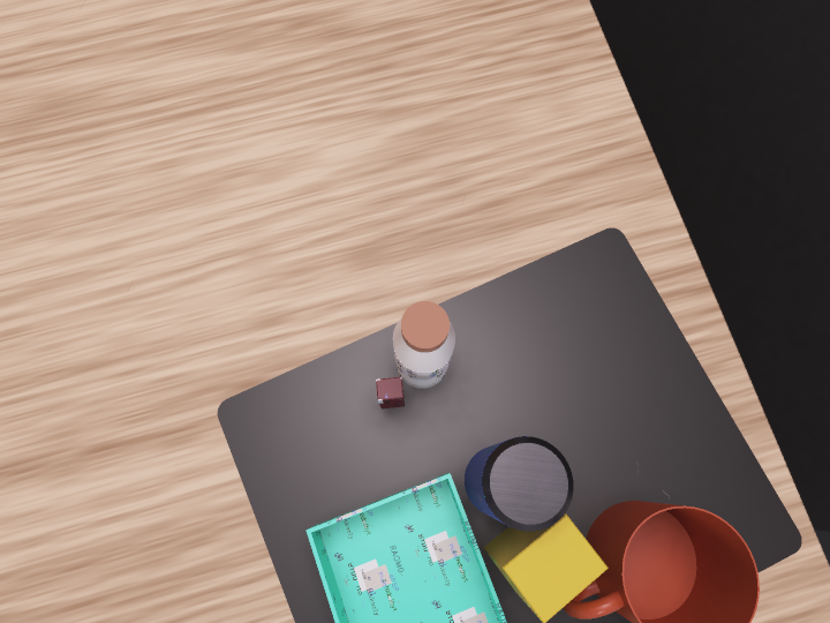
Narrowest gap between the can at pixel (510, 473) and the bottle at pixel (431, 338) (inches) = 2.5 inches
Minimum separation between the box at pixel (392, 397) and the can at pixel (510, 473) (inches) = 2.6 inches
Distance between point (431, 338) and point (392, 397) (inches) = 3.2 inches
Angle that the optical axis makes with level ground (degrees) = 75°
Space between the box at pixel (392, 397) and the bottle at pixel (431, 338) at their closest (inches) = 0.2 inches
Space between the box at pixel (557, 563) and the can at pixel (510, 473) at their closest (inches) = 0.2 inches
